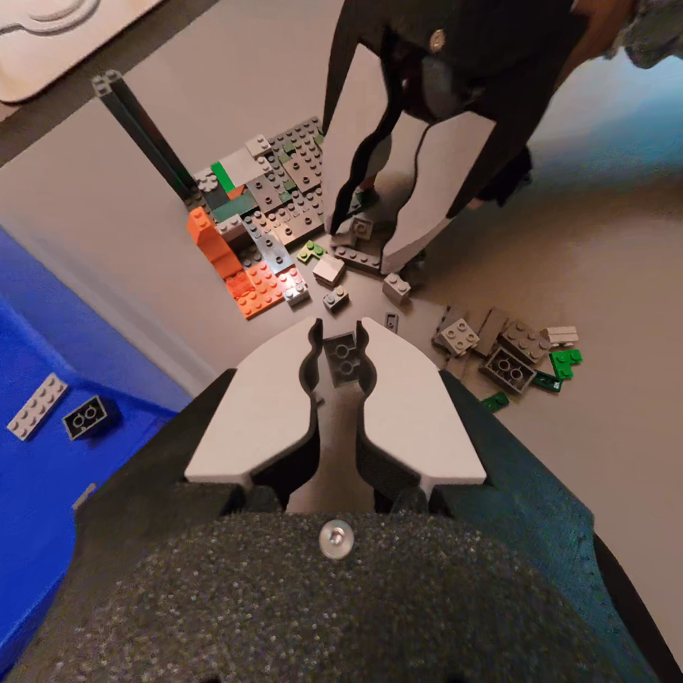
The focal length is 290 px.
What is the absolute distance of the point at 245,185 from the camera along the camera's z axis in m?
0.219

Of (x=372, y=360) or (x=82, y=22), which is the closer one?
(x=372, y=360)

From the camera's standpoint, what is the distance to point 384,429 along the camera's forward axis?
0.243 ft

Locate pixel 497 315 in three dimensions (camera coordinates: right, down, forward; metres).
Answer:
(0.097, -0.016, 0.178)

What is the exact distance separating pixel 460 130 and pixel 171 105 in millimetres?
268

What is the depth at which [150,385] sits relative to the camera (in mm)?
137

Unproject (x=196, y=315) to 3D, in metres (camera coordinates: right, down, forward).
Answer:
(-0.101, -0.018, 0.200)

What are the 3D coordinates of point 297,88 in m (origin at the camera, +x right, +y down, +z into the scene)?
(-0.038, -0.220, 0.249)

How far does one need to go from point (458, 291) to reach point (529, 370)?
6.4 cm

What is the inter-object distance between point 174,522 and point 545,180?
0.920 ft

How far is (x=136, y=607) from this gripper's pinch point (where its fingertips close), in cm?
11.7

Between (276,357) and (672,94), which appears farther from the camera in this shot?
(672,94)

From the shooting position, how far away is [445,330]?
170 millimetres

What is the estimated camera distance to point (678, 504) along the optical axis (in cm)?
15.1

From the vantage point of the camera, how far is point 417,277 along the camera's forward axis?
0.636 feet

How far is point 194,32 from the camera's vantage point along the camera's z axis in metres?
0.278

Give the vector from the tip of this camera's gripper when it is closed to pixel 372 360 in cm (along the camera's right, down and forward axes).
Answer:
(1.2, 1.6, -4.5)

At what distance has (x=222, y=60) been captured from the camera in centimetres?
26.5

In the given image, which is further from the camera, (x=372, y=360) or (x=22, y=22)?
(x=22, y=22)

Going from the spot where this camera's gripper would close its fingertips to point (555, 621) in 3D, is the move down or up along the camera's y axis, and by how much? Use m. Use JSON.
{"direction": "down", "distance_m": 0.049}

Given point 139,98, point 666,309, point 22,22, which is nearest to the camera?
point 666,309

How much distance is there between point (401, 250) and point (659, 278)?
17.0 cm

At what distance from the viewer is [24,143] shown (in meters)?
0.255

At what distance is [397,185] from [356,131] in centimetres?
7.7

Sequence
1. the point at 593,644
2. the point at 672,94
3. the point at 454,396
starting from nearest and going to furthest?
the point at 593,644
the point at 454,396
the point at 672,94

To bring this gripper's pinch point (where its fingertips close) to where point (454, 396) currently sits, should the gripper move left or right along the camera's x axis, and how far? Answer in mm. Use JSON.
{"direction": "right", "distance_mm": 34}

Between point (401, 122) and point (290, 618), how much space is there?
0.294 metres
